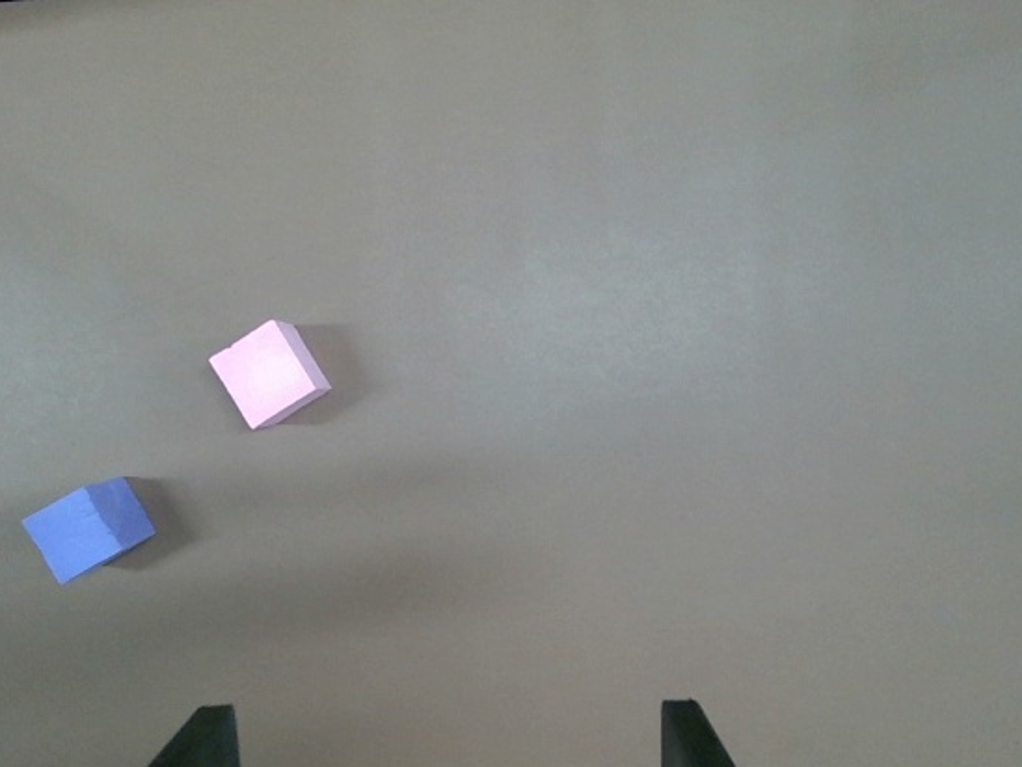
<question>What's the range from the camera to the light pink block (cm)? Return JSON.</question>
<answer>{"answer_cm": 55.2}</answer>
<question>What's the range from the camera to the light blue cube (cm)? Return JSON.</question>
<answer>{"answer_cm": 55.8}</answer>
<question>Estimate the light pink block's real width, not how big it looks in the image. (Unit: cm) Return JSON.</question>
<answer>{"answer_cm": 6.8}</answer>
